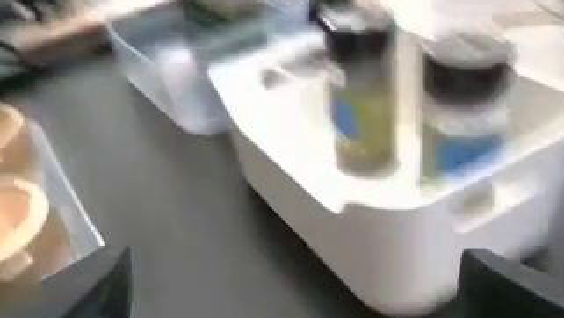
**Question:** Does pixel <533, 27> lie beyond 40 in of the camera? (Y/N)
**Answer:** Y

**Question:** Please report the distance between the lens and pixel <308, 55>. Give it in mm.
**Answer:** 426 mm

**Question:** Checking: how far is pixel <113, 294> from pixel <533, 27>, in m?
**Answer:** 2.806 m

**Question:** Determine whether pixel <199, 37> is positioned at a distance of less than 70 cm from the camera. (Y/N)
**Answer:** Y

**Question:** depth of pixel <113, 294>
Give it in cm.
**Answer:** 9.0 cm

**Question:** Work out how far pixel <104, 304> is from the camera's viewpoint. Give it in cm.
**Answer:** 8.6 cm

